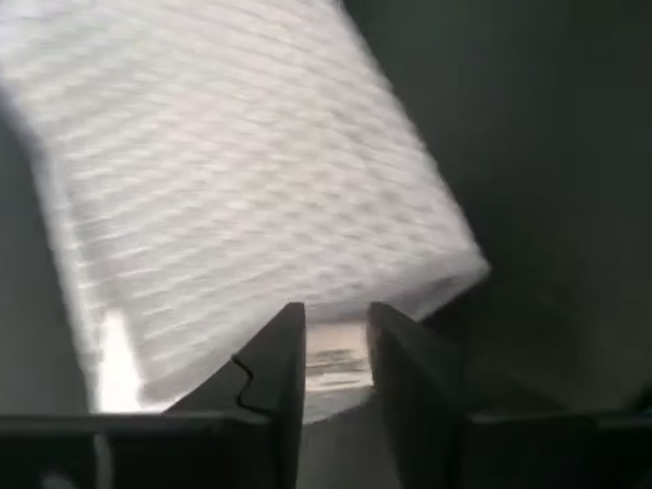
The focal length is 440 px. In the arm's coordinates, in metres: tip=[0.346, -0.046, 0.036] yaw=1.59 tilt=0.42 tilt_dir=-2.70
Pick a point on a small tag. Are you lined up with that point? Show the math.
Small tag: pixel (334, 366)
Spot straight below the gripper: (348, 311)
Offset right in the image ≈ -0.004 m
Offset up in the image ≈ -0.018 m
Image right, in the arm's axes = (cos(yaw), sin(yaw)) = (cos(1.59), sin(1.59)) = (-0.019, 1.000)
Image up, in the arm's axes = (-sin(yaw), cos(yaw)) = (-1.000, -0.019)
Move = offset right * image right + offset up * image up = -0.004 * (-0.019, 1.000) + (-0.018) * (-1.000, -0.019) = (0.018, -0.004) m
New position = tip + move = (0.346, -0.046) + (0.018, -0.004) = (0.364, -0.050) m
Distance to move = sqrt(0.018^2 + (-0.004)^2) = 0.018 m
Lined up (within 0.02 m)? 0.018 < 0.02, so yes
